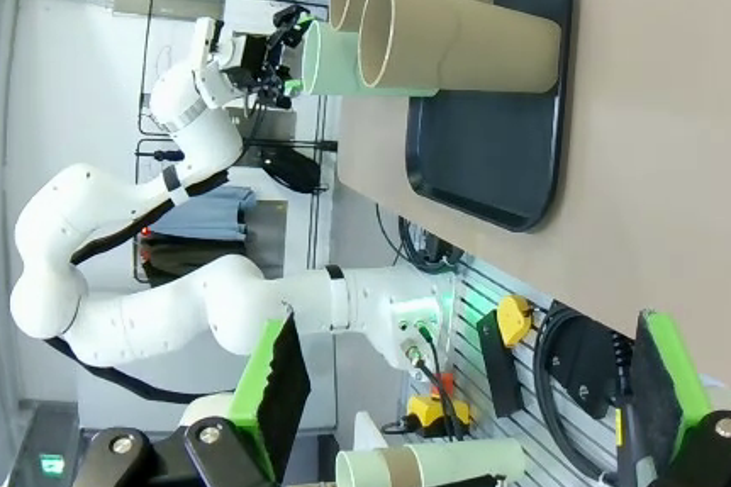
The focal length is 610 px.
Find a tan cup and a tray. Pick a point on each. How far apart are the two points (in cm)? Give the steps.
Tan cup: at (424, 39), depth ≈ 44.4 cm
Tray: at (484, 150), depth ≈ 63.4 cm
Difference across the image ≈ 9.4 cm
Depth difference = 63.4 − 44.4 = 19.0 cm
Distance = √(difference across the image² + depth difference²) = √(9.4² + 19.0²) = 21.2 cm
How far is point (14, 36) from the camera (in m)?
3.51
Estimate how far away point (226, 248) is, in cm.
399.7
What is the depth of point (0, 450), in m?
3.06
